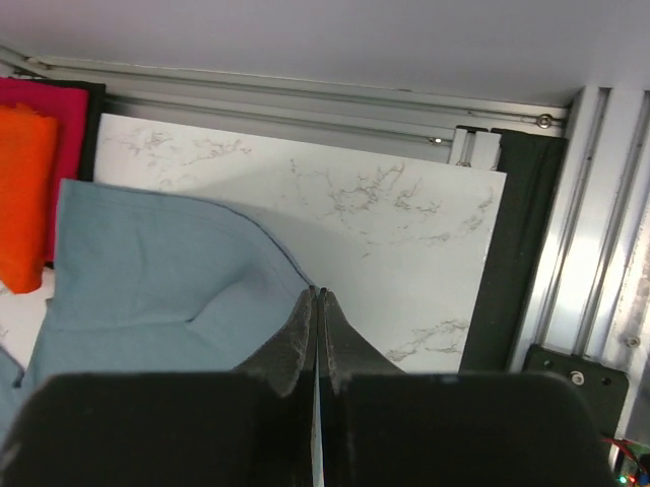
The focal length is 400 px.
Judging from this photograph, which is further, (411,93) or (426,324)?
(411,93)

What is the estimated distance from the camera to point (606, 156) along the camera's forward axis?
0.307m

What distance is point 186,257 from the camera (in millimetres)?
450

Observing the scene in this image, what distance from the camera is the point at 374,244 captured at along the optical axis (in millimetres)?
374

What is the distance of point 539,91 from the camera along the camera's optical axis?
0.335 metres

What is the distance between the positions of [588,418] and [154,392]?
0.036 meters

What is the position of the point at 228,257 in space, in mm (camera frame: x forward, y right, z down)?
(430, -103, 14)

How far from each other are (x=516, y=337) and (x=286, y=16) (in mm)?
320

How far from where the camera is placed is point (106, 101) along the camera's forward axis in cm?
50.4

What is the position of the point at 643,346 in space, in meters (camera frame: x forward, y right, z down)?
(0.299, 0.244, 0.078)

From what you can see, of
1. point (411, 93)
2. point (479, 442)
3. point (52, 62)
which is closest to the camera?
point (479, 442)

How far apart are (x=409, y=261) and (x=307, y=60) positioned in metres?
0.211

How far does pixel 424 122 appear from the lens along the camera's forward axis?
0.380 metres

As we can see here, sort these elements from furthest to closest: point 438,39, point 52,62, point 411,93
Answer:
1. point 52,62
2. point 411,93
3. point 438,39

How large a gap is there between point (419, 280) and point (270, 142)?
0.204 metres

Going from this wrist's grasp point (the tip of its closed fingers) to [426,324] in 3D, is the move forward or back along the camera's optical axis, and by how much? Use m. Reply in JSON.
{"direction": "forward", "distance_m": 0.210}

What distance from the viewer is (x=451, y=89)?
1.200ft

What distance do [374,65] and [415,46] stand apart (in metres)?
0.056

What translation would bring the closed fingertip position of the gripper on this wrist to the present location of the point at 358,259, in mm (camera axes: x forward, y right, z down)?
(231, 35, -7)

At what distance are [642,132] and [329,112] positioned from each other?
0.265 m

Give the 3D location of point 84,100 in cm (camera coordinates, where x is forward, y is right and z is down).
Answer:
(47.1, -28.6, -17.2)

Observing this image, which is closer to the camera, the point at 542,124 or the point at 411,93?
the point at 542,124

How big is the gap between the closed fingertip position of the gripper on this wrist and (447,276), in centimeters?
23.2

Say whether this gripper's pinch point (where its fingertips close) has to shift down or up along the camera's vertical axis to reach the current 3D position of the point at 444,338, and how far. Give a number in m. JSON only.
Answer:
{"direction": "down", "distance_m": 0.063}

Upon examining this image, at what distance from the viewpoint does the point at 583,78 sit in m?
0.299

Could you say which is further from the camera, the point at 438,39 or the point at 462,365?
the point at 462,365

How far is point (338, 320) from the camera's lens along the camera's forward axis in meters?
0.112
